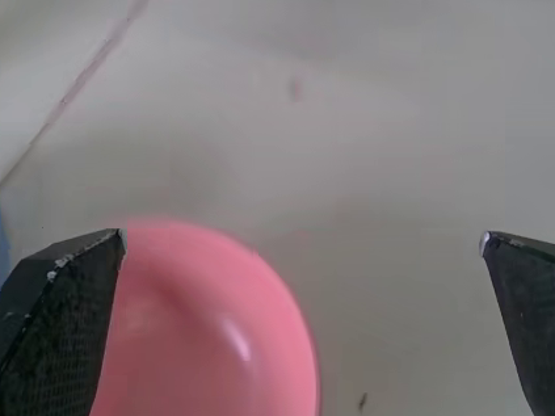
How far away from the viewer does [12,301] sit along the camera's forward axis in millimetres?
66

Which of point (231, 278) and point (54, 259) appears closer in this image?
point (54, 259)

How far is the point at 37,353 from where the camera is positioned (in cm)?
6.3

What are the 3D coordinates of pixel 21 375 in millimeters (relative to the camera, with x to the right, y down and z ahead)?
(-30, 20, 60)

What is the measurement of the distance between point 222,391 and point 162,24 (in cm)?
22.6

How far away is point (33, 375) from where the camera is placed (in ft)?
0.204

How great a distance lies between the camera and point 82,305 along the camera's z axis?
0.254 ft

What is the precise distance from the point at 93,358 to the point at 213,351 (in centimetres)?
13.1

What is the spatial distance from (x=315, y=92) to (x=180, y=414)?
177 millimetres

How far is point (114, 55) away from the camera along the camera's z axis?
0.309 m

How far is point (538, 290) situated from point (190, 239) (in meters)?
0.126

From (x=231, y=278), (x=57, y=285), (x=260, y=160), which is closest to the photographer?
(x=57, y=285)

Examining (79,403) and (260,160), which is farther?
(260,160)

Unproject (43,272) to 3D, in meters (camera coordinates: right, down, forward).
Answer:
(-0.033, 0.009, 0.071)

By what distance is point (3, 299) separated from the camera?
0.066 meters

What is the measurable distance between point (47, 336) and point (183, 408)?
0.148m

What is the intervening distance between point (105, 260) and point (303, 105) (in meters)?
0.208

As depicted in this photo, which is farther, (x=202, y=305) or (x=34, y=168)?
(x=34, y=168)

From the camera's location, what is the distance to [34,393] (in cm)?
6.2

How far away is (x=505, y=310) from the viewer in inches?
3.83

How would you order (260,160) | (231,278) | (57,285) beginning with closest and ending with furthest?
1. (57,285)
2. (231,278)
3. (260,160)

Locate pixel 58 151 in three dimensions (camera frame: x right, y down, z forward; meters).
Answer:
(-0.120, -0.031, 0.277)

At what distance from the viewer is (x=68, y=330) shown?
72mm
